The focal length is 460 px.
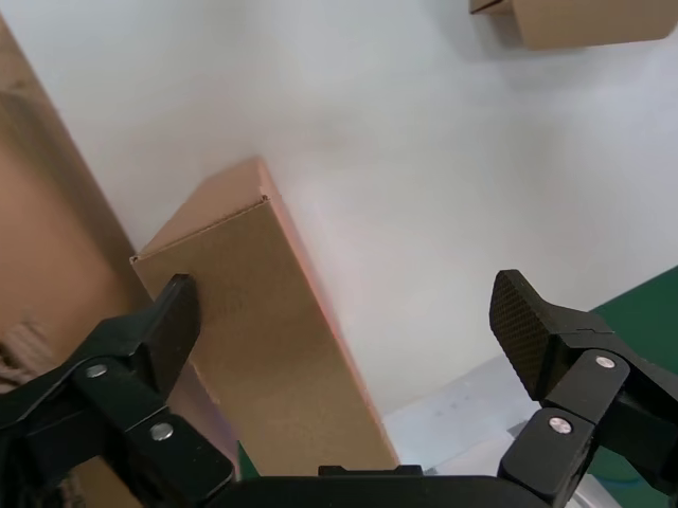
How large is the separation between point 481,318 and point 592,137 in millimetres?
170

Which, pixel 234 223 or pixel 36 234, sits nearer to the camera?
pixel 234 223

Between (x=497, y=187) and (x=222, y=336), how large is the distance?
10.91 inches

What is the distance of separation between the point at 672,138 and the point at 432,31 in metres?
0.230

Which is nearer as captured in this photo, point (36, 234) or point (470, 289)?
point (36, 234)

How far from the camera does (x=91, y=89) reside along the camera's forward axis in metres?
0.283

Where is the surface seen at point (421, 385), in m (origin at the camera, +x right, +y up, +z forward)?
(0.070, -0.113, 0.399)

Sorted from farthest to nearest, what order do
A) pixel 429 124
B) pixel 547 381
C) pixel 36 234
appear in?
pixel 429 124
pixel 36 234
pixel 547 381

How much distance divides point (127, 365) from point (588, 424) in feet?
0.319

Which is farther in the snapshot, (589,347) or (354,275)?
(354,275)

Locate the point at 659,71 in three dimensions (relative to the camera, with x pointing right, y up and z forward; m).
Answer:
(0.255, 0.146, 0.384)

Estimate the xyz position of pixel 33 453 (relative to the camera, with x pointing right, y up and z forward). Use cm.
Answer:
(-6.0, -3.9, 8.6)

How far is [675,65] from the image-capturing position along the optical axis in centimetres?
38.6

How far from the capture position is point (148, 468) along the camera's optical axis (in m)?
0.077

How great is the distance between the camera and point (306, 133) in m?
0.323

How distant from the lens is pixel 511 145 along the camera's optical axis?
36.5 cm

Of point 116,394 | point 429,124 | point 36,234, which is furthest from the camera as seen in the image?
point 429,124

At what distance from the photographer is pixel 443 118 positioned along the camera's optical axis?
0.346 meters

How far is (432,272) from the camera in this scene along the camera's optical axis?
374 millimetres

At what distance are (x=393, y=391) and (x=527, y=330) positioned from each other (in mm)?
275

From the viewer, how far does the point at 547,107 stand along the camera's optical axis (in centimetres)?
36.6

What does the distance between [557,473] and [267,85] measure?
291mm

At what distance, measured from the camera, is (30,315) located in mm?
199
